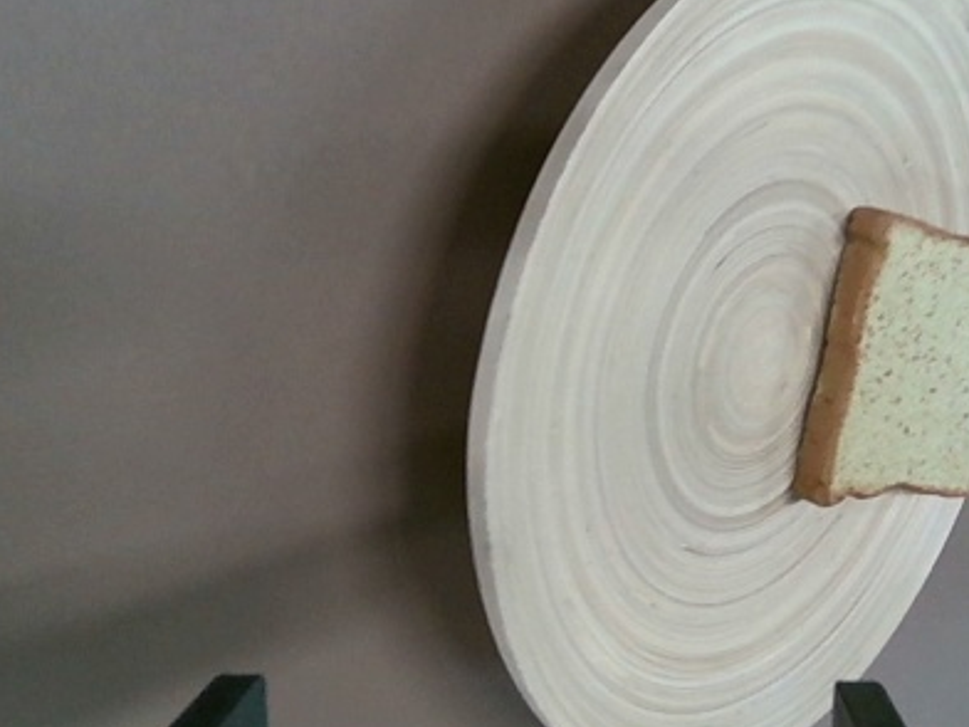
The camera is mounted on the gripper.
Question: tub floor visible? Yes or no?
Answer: No

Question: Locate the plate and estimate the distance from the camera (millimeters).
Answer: column 631, row 550, 314mm

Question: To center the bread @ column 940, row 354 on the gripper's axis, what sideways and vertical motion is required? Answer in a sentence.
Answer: Lining up the fingers on the bread @ column 940, row 354 means moving them 143mm to the right and 35mm up.

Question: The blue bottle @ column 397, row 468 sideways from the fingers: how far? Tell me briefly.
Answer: I can't see the blue bottle here.

